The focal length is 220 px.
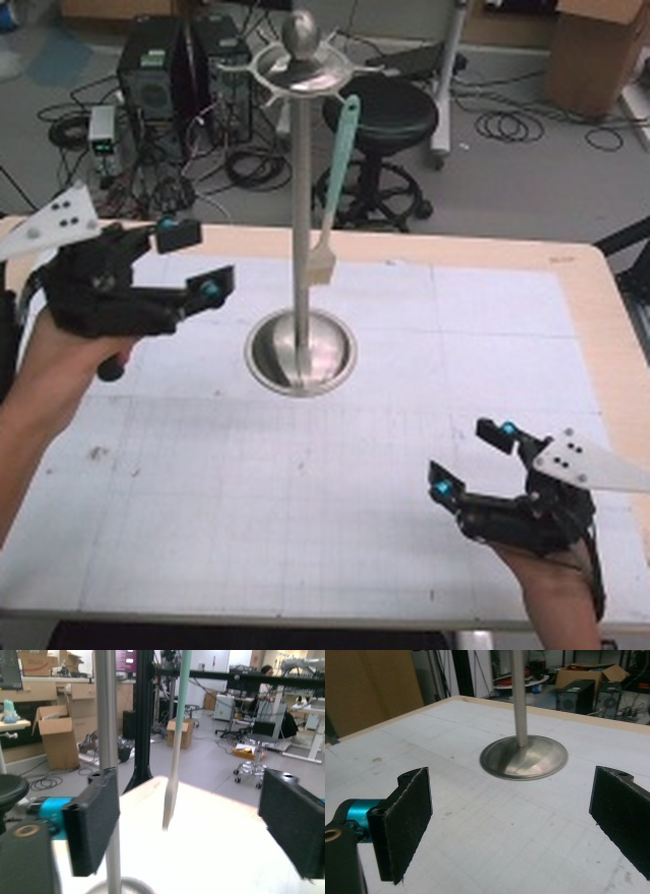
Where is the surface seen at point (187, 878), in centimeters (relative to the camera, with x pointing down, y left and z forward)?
(19.4, -4.6, 40.1)

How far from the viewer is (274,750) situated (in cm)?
328.3

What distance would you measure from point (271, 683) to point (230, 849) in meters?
0.83

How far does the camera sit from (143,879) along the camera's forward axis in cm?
39.3

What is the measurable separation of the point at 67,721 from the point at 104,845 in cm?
214.7

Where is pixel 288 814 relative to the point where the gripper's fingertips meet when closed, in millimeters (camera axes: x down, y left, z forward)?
(8, -34, -34)

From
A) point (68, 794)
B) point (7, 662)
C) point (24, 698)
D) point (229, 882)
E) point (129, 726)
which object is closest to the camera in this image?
point (229, 882)

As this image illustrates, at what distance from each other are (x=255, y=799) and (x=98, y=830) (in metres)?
2.07

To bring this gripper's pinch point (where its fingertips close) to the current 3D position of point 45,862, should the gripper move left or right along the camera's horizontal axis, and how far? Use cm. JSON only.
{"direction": "left", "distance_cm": 4.0}

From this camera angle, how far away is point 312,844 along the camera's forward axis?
67 millimetres

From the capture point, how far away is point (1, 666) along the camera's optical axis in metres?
1.49

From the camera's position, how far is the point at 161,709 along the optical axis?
12.807 feet

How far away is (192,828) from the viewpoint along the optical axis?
0.53m

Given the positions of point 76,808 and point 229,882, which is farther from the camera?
point 229,882

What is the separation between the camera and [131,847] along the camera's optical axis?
0.46 m

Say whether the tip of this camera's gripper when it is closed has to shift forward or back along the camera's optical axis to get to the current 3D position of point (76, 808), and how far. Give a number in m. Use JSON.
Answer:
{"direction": "back", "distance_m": 0.044}

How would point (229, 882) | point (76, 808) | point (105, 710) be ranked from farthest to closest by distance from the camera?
point (229, 882), point (105, 710), point (76, 808)

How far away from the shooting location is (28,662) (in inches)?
89.83

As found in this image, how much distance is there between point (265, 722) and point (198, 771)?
1.42 metres

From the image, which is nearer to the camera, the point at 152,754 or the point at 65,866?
the point at 65,866

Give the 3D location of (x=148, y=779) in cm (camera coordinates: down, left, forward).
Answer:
(5.3, 9.5, 155.4)

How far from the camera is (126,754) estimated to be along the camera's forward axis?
2503mm

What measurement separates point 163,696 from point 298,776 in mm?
2475

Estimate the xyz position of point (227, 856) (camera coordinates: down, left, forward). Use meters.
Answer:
(0.175, -0.135, 0.456)

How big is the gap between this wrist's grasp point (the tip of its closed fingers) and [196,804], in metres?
0.53

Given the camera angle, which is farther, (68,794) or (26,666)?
(26,666)

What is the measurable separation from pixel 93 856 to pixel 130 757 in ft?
8.43
